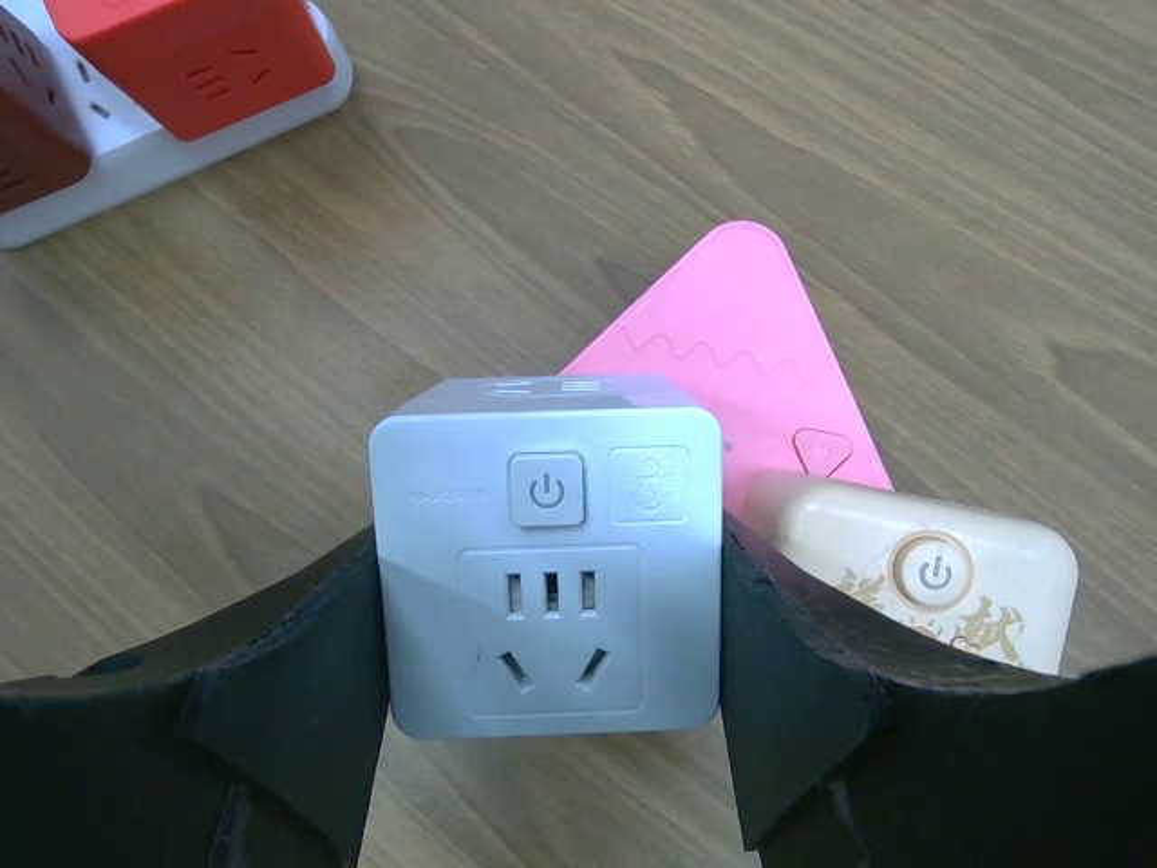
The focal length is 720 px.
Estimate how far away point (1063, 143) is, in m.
0.26
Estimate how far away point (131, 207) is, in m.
0.26
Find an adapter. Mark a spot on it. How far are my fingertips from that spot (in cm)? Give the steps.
Where the fingertips would meet: pixel (556, 531), depth ≈ 14.9 cm
Adapter: pixel (548, 507), depth ≈ 11.6 cm
Forward = object depth − fingertip depth = 11.6 − 14.9 = -3.3 cm
Right of the fingertips ≈ 0.0 cm
Down from the fingertips ≈ -0.8 cm
Total distance = √(forward² + right² + down²) = √((-3.3)² + 0.0² + (-0.8)²) = 3.4 cm
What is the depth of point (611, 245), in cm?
25.2
